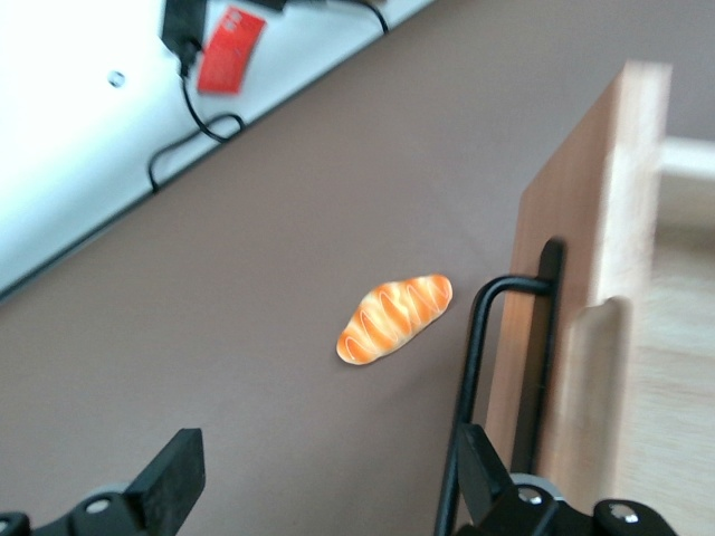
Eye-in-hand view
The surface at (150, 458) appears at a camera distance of 18 inches.
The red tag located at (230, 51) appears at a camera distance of 19 inches.
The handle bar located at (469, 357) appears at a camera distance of 8 inches.
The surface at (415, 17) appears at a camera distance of 20 inches.
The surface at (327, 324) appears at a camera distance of 18 inches.
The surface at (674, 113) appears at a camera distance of 17 inches.
